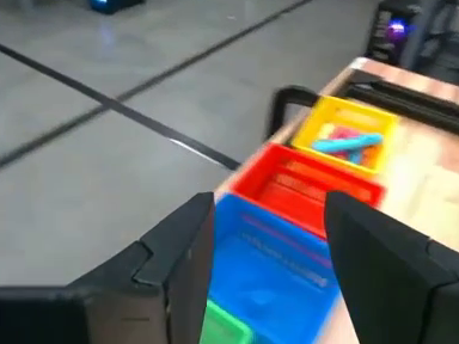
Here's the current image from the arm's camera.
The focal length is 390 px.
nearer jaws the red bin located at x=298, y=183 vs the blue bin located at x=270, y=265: the blue bin
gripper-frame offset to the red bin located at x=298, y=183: right 2.7 inches, down 6.6 inches, forward 14.4 inches
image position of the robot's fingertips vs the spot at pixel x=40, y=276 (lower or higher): higher
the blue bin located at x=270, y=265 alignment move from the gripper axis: right 1.0 inches, down 8.4 inches
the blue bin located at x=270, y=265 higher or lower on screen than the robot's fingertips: lower
